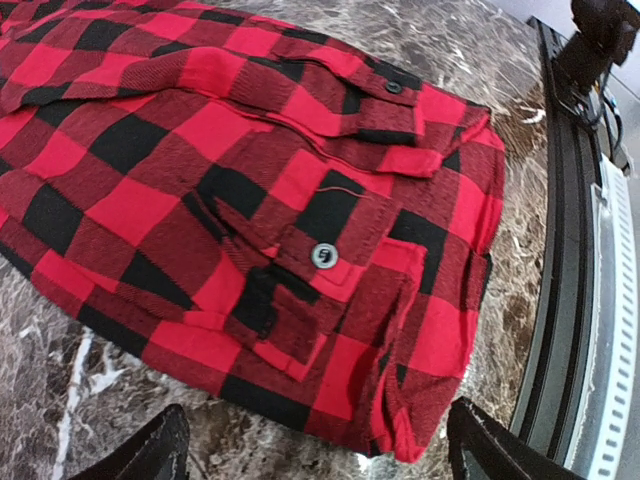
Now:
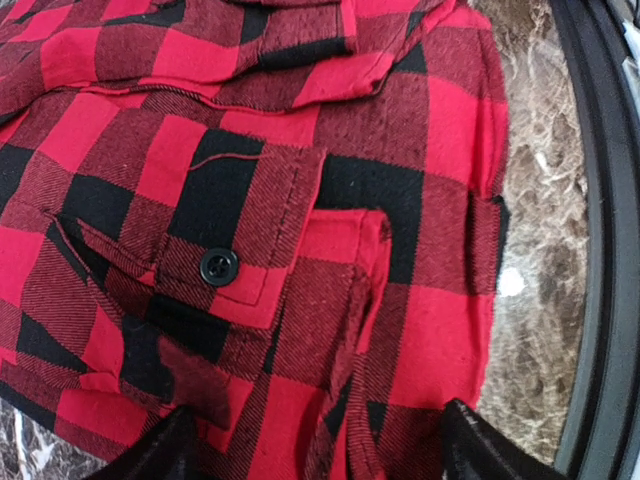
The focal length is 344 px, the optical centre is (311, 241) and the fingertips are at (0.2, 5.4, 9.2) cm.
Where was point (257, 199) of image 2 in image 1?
[356, 221]
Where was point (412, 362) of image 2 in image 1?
[426, 342]
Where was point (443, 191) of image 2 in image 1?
[456, 245]
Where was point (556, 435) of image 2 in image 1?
[507, 419]
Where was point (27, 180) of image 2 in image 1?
[162, 152]
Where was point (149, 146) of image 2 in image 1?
[285, 165]
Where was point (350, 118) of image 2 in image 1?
[412, 188]
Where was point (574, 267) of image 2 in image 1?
[527, 312]
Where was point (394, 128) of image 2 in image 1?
[436, 201]
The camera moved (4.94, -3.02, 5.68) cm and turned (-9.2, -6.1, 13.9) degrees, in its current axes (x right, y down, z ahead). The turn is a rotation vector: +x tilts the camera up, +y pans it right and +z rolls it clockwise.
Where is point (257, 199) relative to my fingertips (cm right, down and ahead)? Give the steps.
In image 1: (356, 221)
Lens distortion: small
Without the rotation = (356, 221) rotated by (9.2, 6.1, -13.9) degrees = (382, 149)
Shift in x = 382 - 257 = 125 px
Pixels from centre = 382 - 311 = 71 px
Depth = (focal length × move right - pixels from centre × move ahead) / shift = (344 × 4.94 - 71 × 5.68) / 125 = (1699.36 - 403.28) / 125 = 1296.08 / 125 = 10.4 cm
Right of the camera = (x - centre x) × depth / focal length = (257 - 311) × 10.4 / 344 = -1.6 cm
Down from the camera = (y - centre y) × depth / focal length = (199 - 241) × 10.4 / 344 = -1.3 cm
From the fingertips = (right, down, depth) - fingertips = (-1.6, -1.3, 10.4) - (0.2, 5.4, 9.2) = (-1.8, -6.7, 1.2) cm
Is that point where the fingertips would close? no
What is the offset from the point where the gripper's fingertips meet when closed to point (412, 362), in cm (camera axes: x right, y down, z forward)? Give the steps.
In image 1: (426, 342)
Lens distortion: small
Without the rotation = (426, 342) rotated by (9.2, 6.1, -13.9) degrees = (479, 253)
Shift in y = 253 - 362 = -109 px
Pixels from centre = 253 - 241 = 12 px
Depth = (focal length × move down - pixels from centre × move ahead) / shift = (344 × (-3.02) - 12 × 5.68) / (-109) = (-1038.88 - 68.16) / (-109) = -1107.04 / (-109) = 10.2 cm
Right of the camera ≈ 3.2 cm
Down from the camera ≈ 3.9 cm
From the fingertips = (right, down, depth) - fingertips = (3.2, 3.9, 10.2) - (0.2, 5.4, 9.2) = (3.0, -1.5, 1.0) cm
Is that point where the fingertips would close? no
